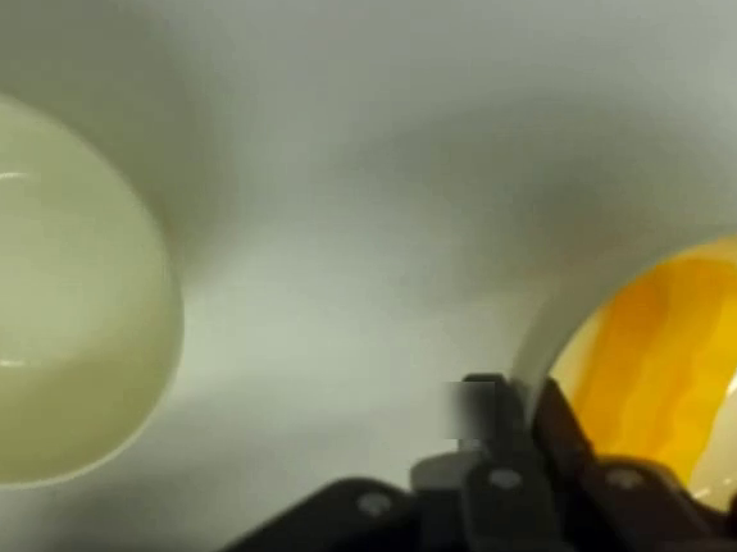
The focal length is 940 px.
Find the distance between the bench at [328, 9] and the camera. I need it in metres.
0.186

What's the camera depth reading for point [641, 146] in metres?
0.194

At what distance from the camera does point [474, 195] appear in metres?
0.199

How much distance separates the camera from point [488, 30] in metres?
0.186

0.14 m: is point [518, 140] farther than that from the camera? Answer yes or no.
yes

